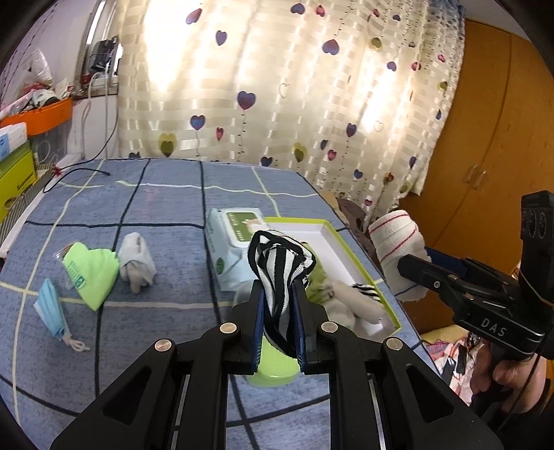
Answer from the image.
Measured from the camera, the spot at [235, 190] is 51.6 centimeters away.
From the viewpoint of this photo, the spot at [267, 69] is 51.8 centimeters away.
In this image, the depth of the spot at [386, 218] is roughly 16.6 centimeters.
